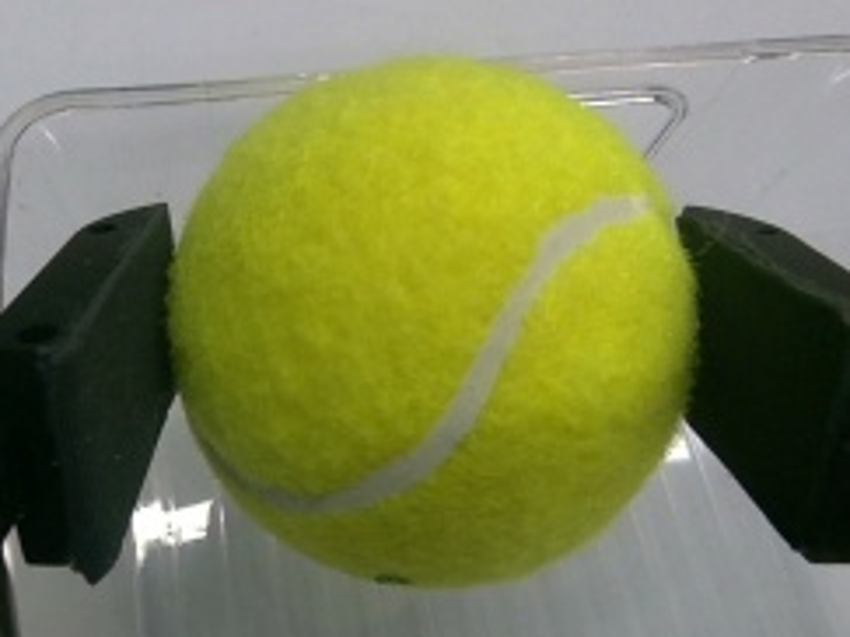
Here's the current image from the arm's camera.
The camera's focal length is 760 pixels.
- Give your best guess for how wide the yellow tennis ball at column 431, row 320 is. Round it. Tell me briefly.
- 7 cm, roughly.
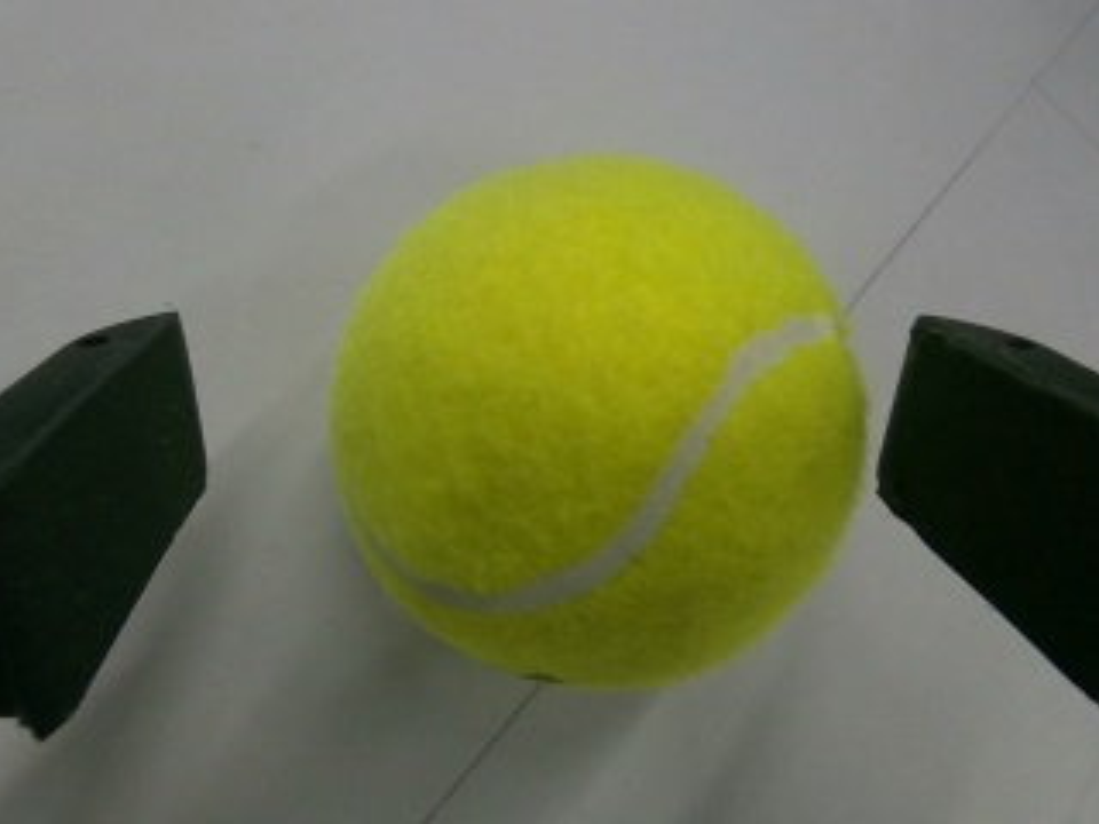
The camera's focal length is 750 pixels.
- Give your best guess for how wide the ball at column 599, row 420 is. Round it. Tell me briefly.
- 6 cm, roughly.
